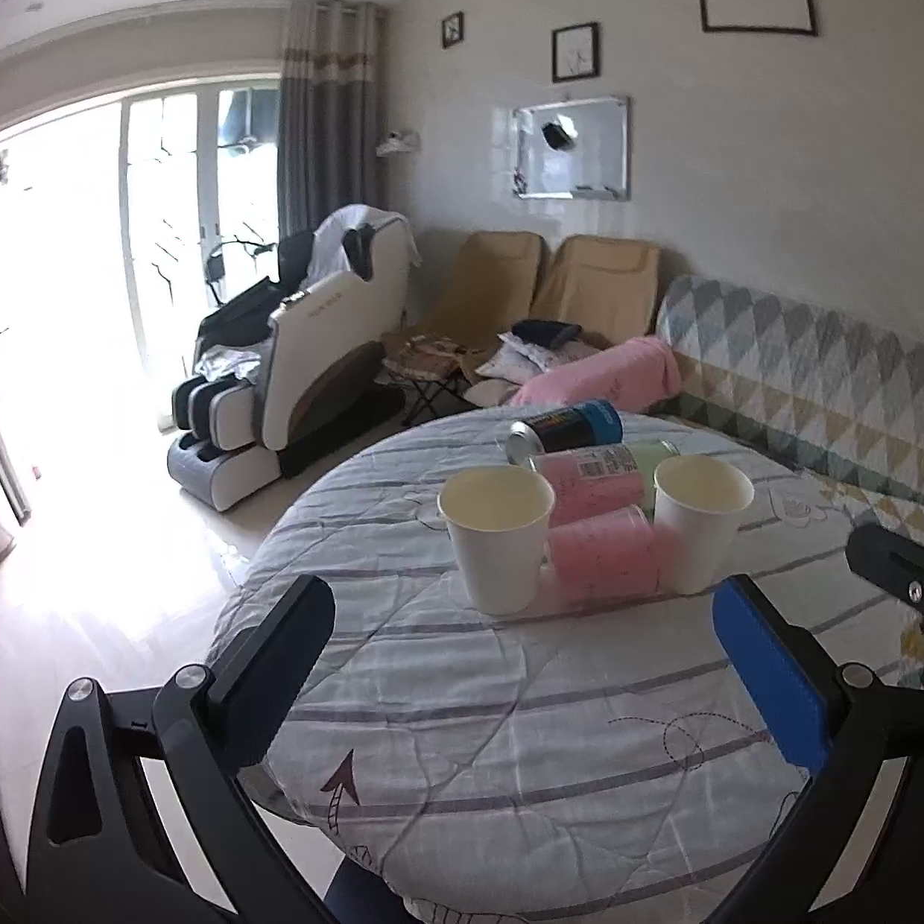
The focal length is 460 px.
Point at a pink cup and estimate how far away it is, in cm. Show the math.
Location: (611, 555)
Endpoints: (555, 574), (663, 544)
Span in pixels = sqrt((663 - 555)**2 + (574 - 544)**2) = 112 px
True span ~ 7.2 cm
Distance = focal length * true span / span in pixels = 460 * 7.2 / 112 = 29.6 cm
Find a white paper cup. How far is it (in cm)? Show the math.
Location: (495, 512)
Endpoints: (485, 466), (530, 601)
Span in pixels = sqrt((530 - 485)**2 + (601 - 466)**2) = 142 px
True span ~ 9.6 cm
Distance = focal length * true span / span in pixels = 460 * 9.6 / 142 = 31.1 cm
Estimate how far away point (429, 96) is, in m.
1.91
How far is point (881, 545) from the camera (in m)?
0.11
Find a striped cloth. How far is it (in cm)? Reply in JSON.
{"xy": [536, 764], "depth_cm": 19.7}
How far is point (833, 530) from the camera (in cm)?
35.7
